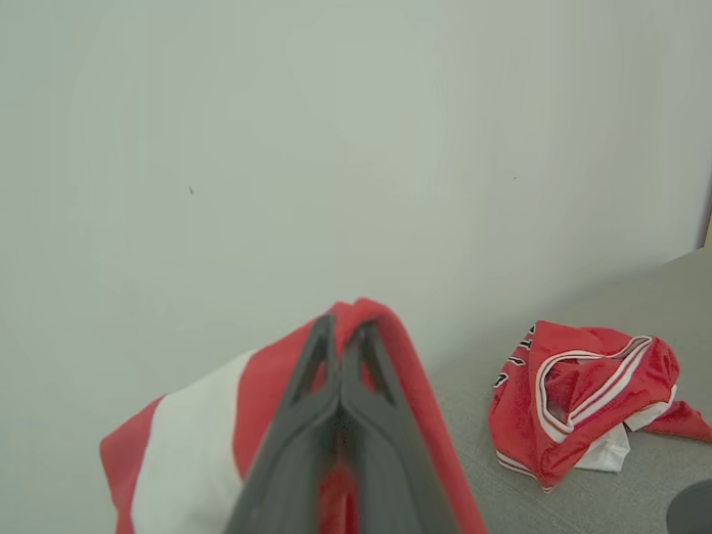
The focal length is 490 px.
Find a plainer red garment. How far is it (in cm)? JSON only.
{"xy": [586, 380], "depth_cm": 47.6}
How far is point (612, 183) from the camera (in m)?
1.043
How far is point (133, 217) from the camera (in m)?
0.507
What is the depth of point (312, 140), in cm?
60.1
